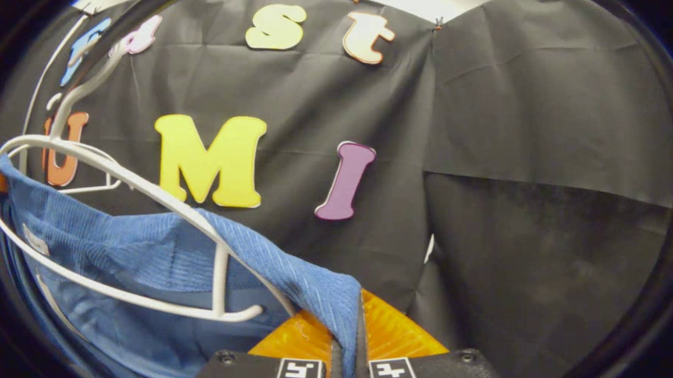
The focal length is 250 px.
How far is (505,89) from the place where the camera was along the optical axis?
1.565 ft

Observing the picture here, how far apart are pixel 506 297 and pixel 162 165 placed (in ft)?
3.034

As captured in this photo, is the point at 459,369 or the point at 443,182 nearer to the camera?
the point at 459,369

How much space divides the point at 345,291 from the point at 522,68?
70.9 cm

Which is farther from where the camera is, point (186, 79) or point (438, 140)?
point (438, 140)

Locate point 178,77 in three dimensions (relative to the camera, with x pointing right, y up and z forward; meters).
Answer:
(-0.468, 0.374, 0.529)

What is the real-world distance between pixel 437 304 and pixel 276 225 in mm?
554

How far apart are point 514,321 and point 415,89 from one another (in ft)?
2.871

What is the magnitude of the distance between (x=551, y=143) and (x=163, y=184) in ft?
3.076

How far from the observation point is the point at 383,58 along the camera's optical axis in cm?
75.0

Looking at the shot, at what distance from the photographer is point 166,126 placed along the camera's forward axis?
0.536 m

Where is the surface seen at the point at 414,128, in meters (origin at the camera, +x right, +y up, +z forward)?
(0.260, 0.233, 0.764)

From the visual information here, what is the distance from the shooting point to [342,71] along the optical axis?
682 millimetres

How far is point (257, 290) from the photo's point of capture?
0.433ft

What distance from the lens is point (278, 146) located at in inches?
24.88

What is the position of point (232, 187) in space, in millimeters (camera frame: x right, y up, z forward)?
(-278, 8, 609)

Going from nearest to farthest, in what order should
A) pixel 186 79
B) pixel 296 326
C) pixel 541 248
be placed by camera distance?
1. pixel 296 326
2. pixel 541 248
3. pixel 186 79

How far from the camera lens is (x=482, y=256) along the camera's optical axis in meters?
0.478

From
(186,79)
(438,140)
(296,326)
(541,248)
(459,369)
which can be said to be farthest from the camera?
(438,140)

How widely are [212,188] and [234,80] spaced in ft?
1.201

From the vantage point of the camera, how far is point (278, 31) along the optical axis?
0.638 m

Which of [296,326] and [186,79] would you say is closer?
[296,326]

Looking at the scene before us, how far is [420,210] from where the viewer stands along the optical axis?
0.738 metres
